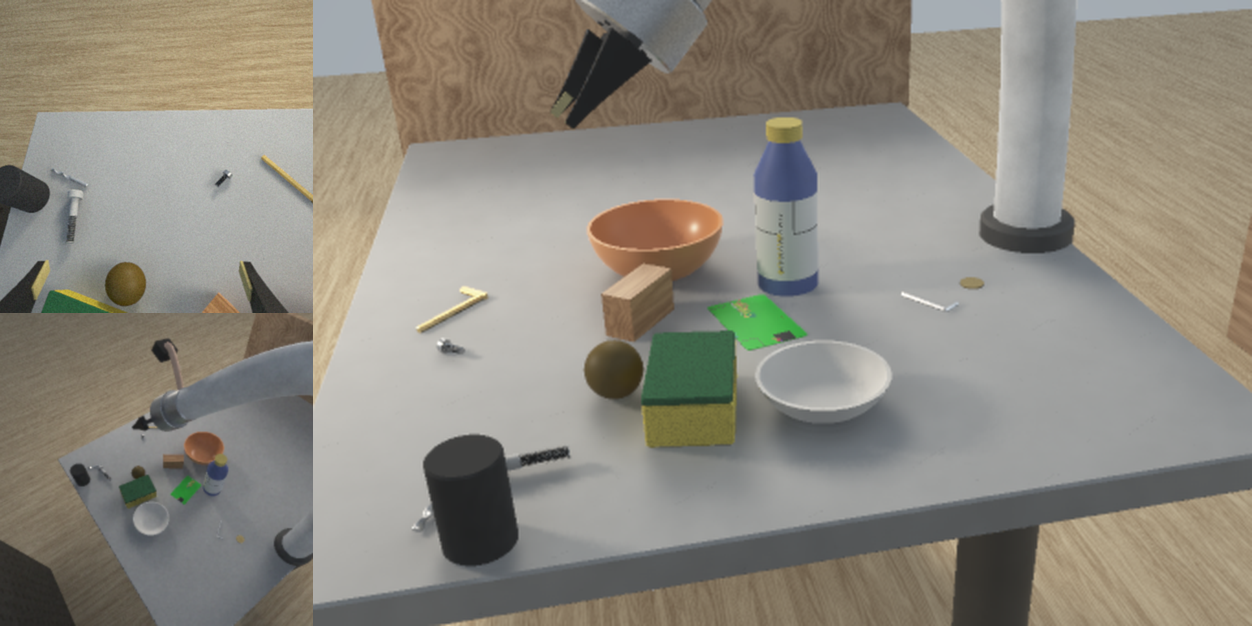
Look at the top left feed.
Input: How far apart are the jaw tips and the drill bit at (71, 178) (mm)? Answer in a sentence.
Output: The separation between the fingertips and the drill bit at (71, 178) measures 262 millimetres.
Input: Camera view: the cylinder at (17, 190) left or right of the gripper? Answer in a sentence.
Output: To center on the cylinder at (17, 190), the arm must translate left.
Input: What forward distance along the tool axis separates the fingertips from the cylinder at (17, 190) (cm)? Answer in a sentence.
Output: The approach-axis offset between the TCP and the cylinder at (17, 190) is 17.6 centimetres.
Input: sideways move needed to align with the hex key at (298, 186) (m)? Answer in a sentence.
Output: Relative to the jaws, the side-to-side position of the hex key at (298, 186) is 0.158 metres to the right.
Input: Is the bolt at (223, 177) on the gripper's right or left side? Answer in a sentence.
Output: With respect to the fingers, the bolt at (223, 177) is located on the right.
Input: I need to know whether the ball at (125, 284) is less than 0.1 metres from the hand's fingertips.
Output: Nope.
